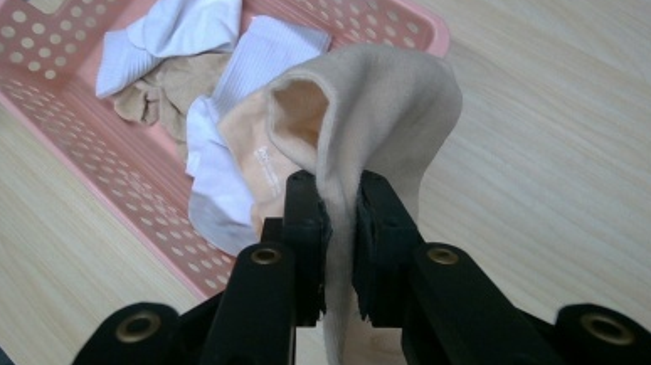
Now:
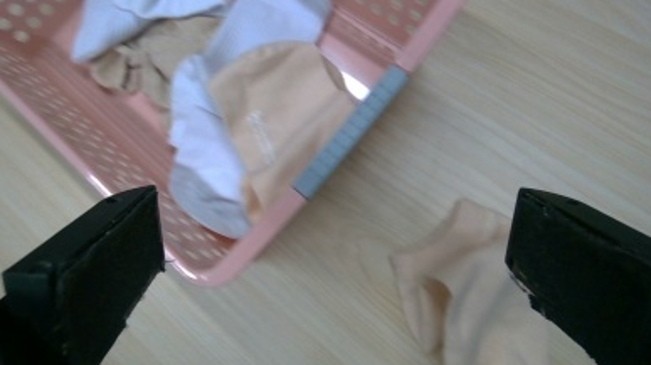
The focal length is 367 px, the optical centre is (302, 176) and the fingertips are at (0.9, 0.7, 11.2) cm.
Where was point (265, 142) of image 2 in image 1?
[272, 175]
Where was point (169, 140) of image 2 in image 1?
[186, 169]
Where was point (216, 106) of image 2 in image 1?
[226, 143]
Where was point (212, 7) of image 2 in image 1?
[220, 45]
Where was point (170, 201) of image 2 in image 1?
[190, 227]
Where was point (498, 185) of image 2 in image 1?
[481, 207]
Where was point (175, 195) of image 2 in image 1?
[194, 221]
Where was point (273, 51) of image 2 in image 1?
[277, 92]
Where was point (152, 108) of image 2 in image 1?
[169, 139]
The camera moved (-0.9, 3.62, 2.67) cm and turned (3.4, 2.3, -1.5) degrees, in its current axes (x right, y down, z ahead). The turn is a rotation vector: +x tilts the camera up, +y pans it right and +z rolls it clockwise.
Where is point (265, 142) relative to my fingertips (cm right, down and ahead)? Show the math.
In image 1: (272, 175)
Lens distortion: small
With the camera's turn undone = (272, 175) rotated by (-3.4, -2.3, 1.5) degrees = (257, 196)
Disparity in y = 196 - 142 = 54 px
Pixels from centre = 196 - 176 = 20 px
Depth = (focal length * move down - pixels from centre * move ahead) / disparity = (367 * 3.62 - 20 * 2.67) / 54 = (1328.54 - 53.4) / 54 = 1275.14 / 54 = 23.6 cm
Right of the camera = (x - centre x) * depth / focal length = (265 - 302) * 23.6 / 367 = -2.4 cm
Down from the camera = (y - centre y) * depth / focal length = (142 - 176) * 23.6 / 367 = -2.2 cm
From the fingertips = (right, down, depth) - fingertips = (-2.4, -2.2, 23.6) - (0.9, 0.7, 11.2) = (-3.3, -2.9, 12.4) cm
Would closing now pinch that exact spot? no
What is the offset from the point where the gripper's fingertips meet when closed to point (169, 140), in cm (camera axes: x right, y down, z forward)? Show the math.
In image 1: (186, 169)
Lens distortion: small
With the camera's turn undone = (186, 169) rotated by (-3.4, -2.3, 1.5) degrees = (169, 188)
Disparity in y = 188 - 140 = 48 px
Pixels from centre = 188 - 176 = 12 px
Depth = (focal length * move down - pixels from centre * move ahead) / disparity = (367 * 3.62 - 12 * 2.67) / 48 = (1328.54 - 32.04) / 48 = 1296.5 / 48 = 27.0 cm
Right of the camera = (x - centre x) * depth / focal length = (169 - 302) * 27.0 / 367 = -9.8 cm
Down from the camera = (y - centre y) * depth / focal length = (140 - 176) * 27.0 / 367 = -2.6 cm
From the fingertips = (right, down, depth) - fingertips = (-9.8, -2.6, 27.0) - (0.9, 0.7, 11.2) = (-10.7, -3.3, 15.8) cm
Would closing now pinch that exact spot? no
